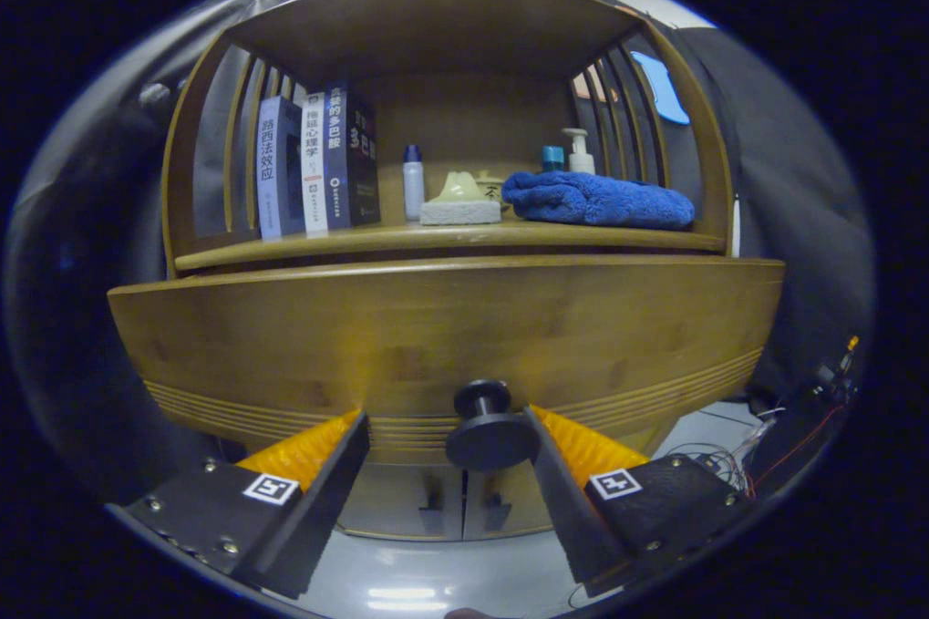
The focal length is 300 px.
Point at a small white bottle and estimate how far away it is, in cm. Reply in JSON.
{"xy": [413, 161], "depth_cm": 39.9}
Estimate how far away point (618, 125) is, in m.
0.320
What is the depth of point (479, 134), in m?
0.469
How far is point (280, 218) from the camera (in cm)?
34.0
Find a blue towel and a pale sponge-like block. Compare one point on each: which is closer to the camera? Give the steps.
Blue towel: pixel (579, 198), depth ≈ 21.4 cm
Pale sponge-like block: pixel (478, 211), depth ≈ 23.9 cm
Comparison: 21.4 < 23.9
Closer: blue towel
